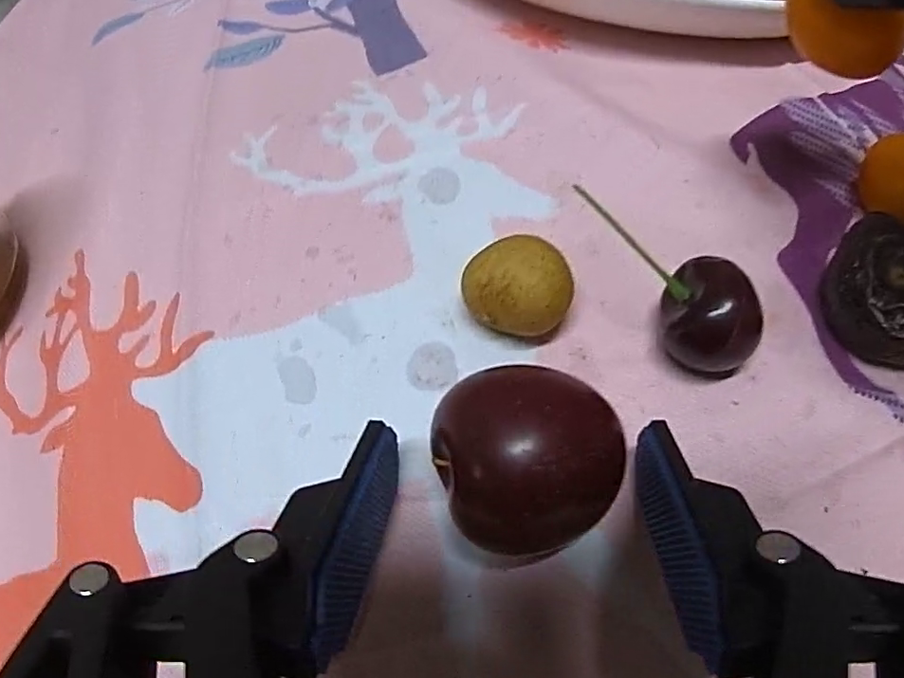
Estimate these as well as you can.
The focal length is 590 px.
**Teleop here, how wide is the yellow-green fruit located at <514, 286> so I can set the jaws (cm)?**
2.7

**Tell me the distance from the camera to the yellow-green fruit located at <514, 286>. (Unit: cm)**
13.9

